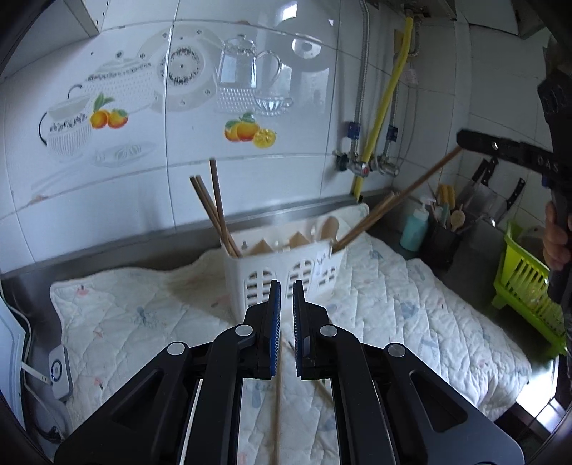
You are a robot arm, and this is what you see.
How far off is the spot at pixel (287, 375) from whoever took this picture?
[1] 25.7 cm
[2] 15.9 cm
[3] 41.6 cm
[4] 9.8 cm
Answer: 1
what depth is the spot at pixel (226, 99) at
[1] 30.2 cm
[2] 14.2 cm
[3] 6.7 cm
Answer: 1
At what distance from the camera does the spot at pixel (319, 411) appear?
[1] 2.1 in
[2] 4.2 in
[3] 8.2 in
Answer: 3
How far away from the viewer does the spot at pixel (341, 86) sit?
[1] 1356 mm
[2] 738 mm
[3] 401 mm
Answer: 3
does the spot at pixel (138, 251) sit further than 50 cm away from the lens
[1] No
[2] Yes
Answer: 1
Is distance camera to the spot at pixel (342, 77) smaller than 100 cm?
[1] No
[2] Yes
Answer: 2
